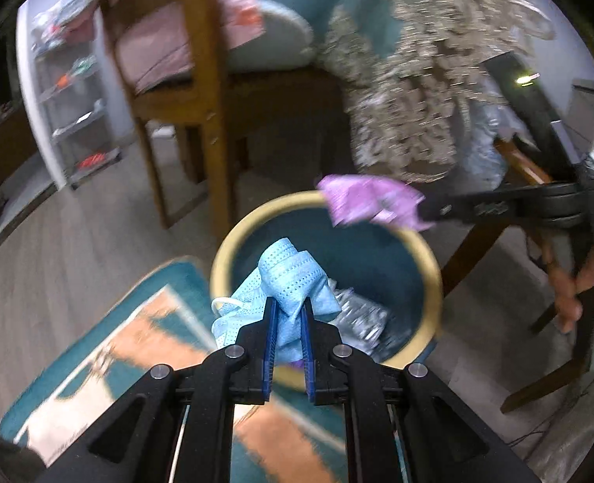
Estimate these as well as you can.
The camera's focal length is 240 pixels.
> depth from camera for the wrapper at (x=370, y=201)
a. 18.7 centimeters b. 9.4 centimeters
a
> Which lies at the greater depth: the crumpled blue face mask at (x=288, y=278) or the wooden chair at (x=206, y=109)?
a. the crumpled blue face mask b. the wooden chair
b
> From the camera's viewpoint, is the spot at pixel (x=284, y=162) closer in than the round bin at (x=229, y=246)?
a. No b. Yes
a
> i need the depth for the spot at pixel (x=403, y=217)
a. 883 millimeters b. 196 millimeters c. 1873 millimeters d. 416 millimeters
b
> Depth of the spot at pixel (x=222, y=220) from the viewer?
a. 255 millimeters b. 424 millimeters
b
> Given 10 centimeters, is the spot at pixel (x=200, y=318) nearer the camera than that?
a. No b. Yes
a
